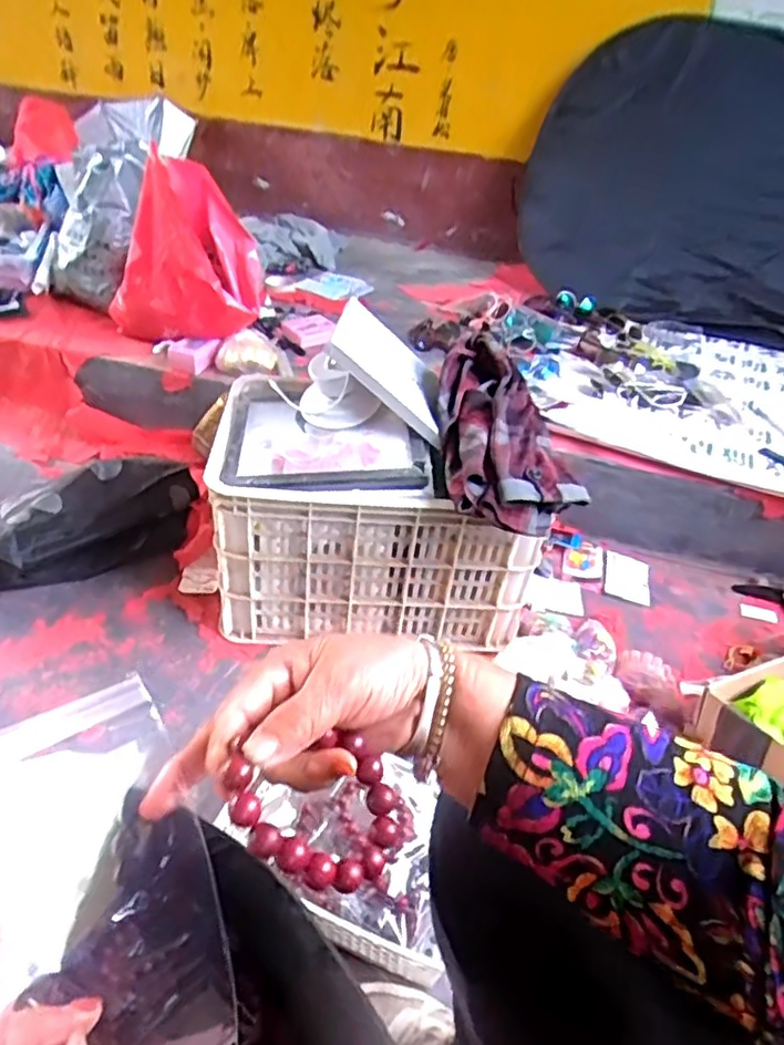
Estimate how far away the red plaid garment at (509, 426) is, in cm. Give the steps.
Edges: (446, 354), (546, 534)
Physical span ≈ 30.3 cm
Span in pixels = sqrt((546 - 446)^2 + (534 - 354)^2) = 206 px
Focal length ≈ 660 px
Distance = focal length * physical span / span in pixels = 660 * 30.3 / 206 = 97.1 cm
